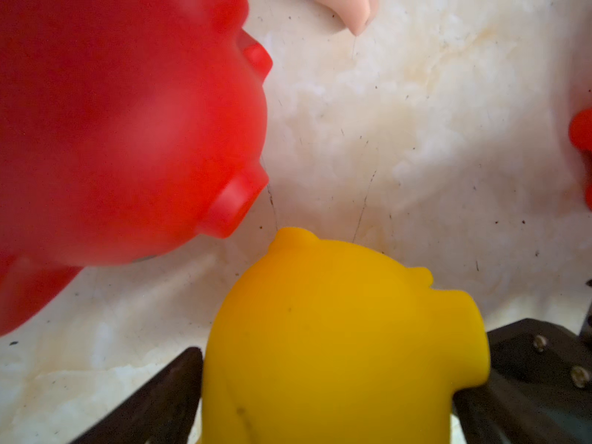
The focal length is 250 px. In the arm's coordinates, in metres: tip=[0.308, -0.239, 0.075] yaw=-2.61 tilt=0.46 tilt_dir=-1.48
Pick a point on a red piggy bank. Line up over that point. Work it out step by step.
Red piggy bank: at (117, 107)
Going straight down, the gripper lands at: (302, 298)
Error right in the image ≈ -0.051 m
Error up in the image ≈ 0.075 m
Image right, in the arm's axes = (cos(yaw), sin(yaw)) = (cos(-2.61), sin(-2.61)) = (-0.862, -0.507)
Image up, in the arm's axes = (-sin(yaw), cos(yaw)) = (0.507, -0.862)
Move = error right * image right + error up * image up = -0.051 * (-0.862, -0.507) + 0.075 * (0.507, -0.862) = (0.082, -0.039) m
New position = tip + move = (0.308, -0.239) + (0.082, -0.039) = (0.390, -0.278) m
Length of the move = sqrt(0.082^2 + (-0.039)^2) = 0.091 m
Lined up already (within 0.02 m)? 0.091 >= 0.02, so no
